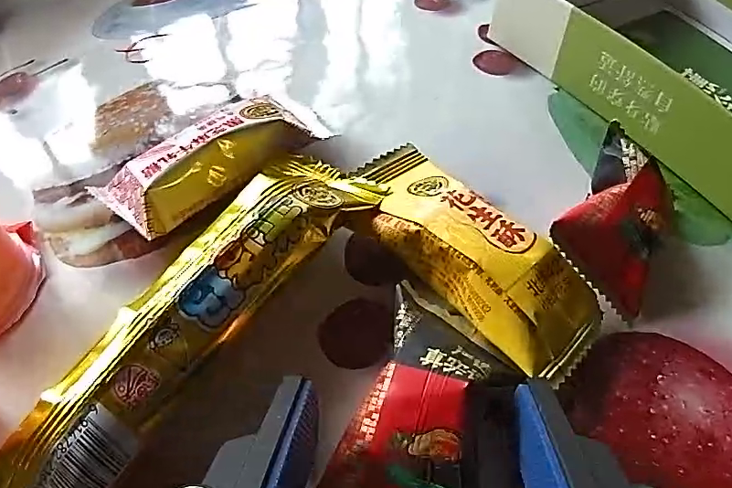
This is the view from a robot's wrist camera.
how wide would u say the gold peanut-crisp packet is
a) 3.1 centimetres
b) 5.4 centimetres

a) 3.1 centimetres

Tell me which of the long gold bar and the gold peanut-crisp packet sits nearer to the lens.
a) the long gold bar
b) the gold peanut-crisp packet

a) the long gold bar

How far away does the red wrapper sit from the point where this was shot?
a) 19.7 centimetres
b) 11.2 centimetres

b) 11.2 centimetres

